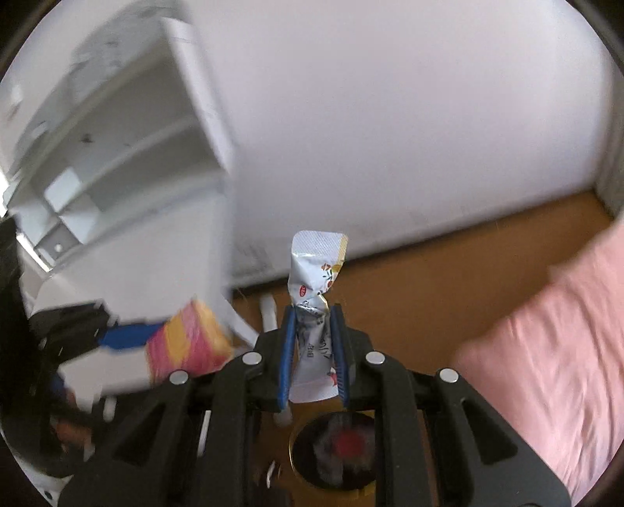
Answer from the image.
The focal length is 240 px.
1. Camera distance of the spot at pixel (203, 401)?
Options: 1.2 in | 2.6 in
2.6 in
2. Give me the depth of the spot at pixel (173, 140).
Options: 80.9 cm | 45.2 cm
45.2 cm
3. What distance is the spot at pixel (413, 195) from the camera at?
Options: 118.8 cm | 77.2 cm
77.2 cm
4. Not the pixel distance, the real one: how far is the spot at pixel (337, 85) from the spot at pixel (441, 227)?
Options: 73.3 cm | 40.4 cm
73.3 cm
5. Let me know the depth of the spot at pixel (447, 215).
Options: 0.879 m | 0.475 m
0.879 m
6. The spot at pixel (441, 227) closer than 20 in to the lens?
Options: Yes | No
No
